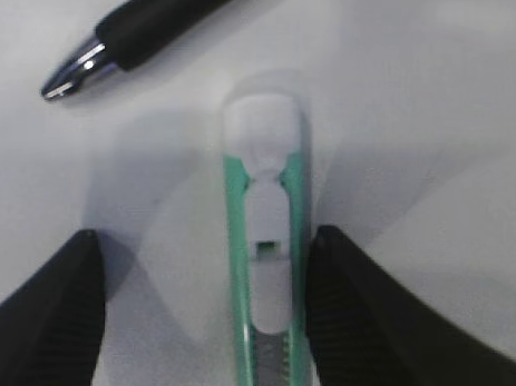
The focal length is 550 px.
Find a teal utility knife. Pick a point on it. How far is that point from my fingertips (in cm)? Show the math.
Where the fingertips would meet: at (202, 243), depth ~ 12.1 cm
Teal utility knife: at (263, 121), depth ~ 10.9 cm
Ahead = object depth - fingertip depth = 10.9 - 12.1 = -1.2 cm
Right of the fingertips ~ 1.2 cm
Down from the fingertips ~ -2.7 cm
Total distance = sqrt(ahead**2 + right**2 + down**2) = sqrt((-1.2)**2 + 1.2**2 + (-2.7)**2) = 3.2 cm
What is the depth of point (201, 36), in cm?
11.1
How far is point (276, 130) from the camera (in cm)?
10.9
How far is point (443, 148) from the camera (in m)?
0.119
